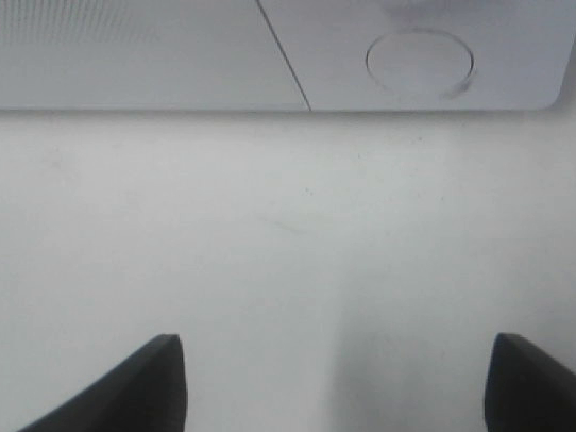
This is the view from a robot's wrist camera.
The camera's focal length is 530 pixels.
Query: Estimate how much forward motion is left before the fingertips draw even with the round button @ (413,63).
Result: 80 mm in the pointing direction.
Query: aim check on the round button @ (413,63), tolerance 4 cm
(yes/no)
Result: No.
